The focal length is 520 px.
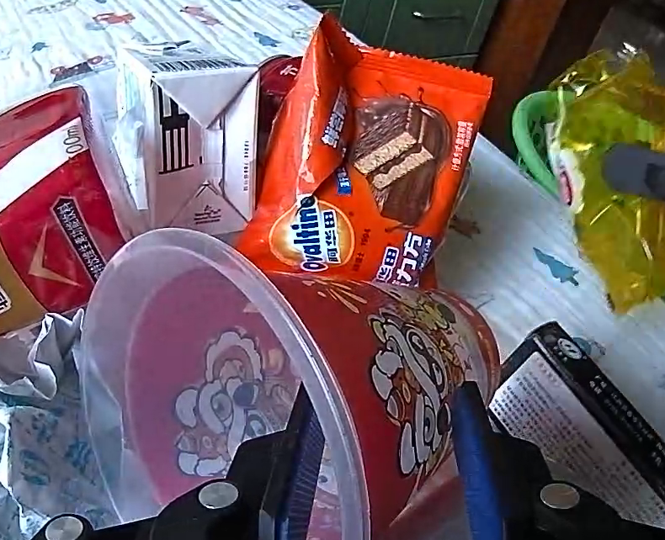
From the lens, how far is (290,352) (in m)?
0.086

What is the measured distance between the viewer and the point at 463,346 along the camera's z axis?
0.454 ft

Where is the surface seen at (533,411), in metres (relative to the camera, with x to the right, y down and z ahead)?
(0.071, 0.051, 0.172)

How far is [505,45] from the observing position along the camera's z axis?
44.11 inches

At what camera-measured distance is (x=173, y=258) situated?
10.5 centimetres

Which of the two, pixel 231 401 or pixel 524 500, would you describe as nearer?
pixel 524 500

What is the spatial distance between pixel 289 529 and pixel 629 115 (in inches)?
7.09

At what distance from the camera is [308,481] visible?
0.282 feet

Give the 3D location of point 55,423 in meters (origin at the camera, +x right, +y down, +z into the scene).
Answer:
(-0.073, 0.039, 0.118)

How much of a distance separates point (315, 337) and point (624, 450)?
0.435 ft

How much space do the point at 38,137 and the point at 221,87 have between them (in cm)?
6.8

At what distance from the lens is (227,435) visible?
0.465 ft

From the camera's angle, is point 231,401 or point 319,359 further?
point 231,401

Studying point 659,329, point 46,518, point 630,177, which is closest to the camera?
point 46,518

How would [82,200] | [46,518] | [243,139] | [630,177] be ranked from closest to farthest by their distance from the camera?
[46,518] → [82,200] → [630,177] → [243,139]

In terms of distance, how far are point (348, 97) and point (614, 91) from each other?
10.4cm

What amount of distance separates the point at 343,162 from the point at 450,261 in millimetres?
98

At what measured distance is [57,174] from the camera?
5.19 inches

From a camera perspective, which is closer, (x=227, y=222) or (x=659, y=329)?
(x=227, y=222)

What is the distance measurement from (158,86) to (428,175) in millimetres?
105

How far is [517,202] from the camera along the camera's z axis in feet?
1.010

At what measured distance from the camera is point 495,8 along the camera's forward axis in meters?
1.095

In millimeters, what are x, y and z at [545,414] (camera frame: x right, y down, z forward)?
(75, 52, 169)
